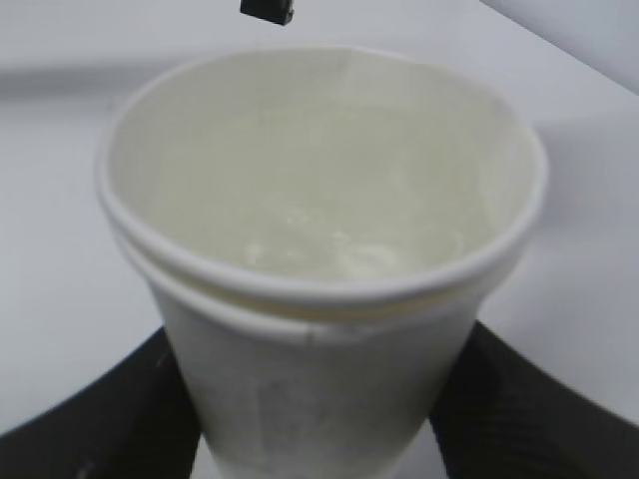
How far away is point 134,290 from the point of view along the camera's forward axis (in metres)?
0.234

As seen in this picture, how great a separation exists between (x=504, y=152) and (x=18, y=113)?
38.7cm

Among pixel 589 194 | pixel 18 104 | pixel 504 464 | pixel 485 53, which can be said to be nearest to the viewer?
pixel 504 464

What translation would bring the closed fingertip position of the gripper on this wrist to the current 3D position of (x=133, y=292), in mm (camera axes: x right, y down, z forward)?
(-88, 8, 112)

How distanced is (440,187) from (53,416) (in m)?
0.080

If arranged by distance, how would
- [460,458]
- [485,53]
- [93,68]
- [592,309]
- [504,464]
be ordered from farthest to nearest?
[485,53]
[93,68]
[592,309]
[460,458]
[504,464]

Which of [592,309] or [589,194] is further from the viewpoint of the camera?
[589,194]

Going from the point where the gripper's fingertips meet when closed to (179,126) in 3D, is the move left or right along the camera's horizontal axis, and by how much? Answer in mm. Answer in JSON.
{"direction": "left", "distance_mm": 24}

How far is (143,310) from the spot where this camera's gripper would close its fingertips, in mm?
132

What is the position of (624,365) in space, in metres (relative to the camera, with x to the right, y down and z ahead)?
(0.129, 0.062, 0.211)

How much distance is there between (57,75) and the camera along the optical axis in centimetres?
42.5

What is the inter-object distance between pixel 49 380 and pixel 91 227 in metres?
0.097

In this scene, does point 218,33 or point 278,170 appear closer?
point 278,170

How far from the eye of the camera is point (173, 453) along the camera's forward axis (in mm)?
86

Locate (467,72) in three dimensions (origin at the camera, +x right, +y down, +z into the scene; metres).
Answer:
(0.135, -0.138, 0.455)

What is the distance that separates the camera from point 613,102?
40.9cm

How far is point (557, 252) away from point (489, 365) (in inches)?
8.13

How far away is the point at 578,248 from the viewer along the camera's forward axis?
269mm

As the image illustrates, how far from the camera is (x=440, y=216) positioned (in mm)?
106

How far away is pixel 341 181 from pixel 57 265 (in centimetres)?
19.3

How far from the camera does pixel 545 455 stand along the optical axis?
0.061m

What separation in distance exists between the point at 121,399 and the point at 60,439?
0.011 m

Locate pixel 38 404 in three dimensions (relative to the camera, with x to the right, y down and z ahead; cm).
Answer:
(-10.8, 7.0, 18.8)

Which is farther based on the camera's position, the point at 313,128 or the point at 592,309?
the point at 592,309

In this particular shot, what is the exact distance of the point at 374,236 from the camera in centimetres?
11.9

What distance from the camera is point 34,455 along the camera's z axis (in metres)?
0.060

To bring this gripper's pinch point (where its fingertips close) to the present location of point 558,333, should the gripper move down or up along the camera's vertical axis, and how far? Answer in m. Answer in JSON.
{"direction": "down", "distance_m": 0.025}
